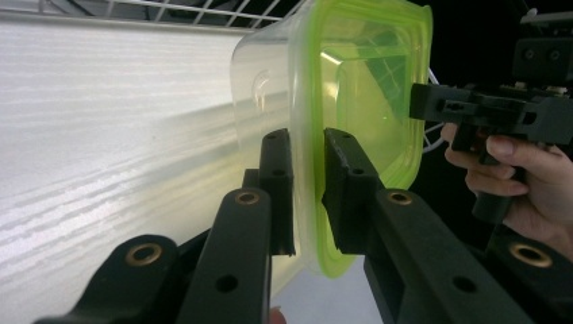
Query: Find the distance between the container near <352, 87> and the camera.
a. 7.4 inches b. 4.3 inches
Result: a
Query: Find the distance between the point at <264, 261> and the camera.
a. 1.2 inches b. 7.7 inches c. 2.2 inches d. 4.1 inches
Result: c
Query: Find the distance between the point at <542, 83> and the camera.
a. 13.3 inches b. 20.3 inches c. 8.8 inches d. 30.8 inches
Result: c
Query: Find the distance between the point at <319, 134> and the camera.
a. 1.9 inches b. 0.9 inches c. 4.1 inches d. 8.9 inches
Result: c
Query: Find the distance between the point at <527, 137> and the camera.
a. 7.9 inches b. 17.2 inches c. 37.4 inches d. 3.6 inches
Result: a
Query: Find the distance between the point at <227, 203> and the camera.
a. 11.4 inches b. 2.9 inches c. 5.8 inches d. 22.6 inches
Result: b
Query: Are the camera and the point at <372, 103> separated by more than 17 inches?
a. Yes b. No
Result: b
